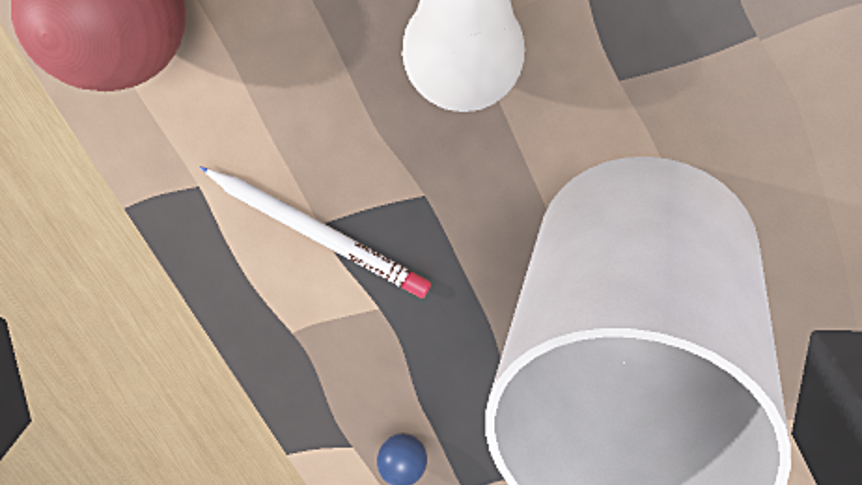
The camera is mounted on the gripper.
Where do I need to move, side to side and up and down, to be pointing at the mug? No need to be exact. 7 cm to the right / 15 cm down
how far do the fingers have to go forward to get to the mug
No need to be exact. About 18 cm
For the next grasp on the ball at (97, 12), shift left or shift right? Left
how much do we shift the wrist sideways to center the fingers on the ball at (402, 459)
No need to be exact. 3 cm to the left
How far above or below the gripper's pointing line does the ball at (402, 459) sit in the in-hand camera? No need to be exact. 23 cm down
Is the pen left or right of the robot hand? Left
